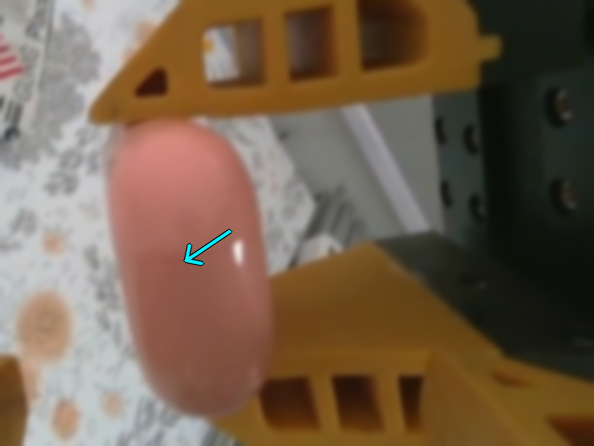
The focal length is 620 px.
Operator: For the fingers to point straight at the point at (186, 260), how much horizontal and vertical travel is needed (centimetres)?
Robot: Left 0.5 centimeters / up 2.4 centimeters
